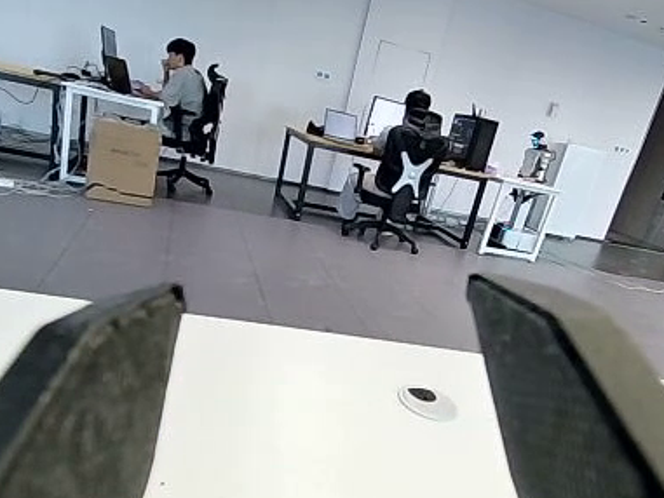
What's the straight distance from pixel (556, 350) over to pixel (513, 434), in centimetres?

about 1.9 centimetres

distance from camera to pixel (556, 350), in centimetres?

about 7.0 centimetres

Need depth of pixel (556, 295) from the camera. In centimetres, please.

about 8.0 centimetres

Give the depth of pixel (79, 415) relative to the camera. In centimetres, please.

about 6.3 centimetres

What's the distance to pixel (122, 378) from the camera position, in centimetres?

about 7.4 centimetres

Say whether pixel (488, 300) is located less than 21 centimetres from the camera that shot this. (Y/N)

Y

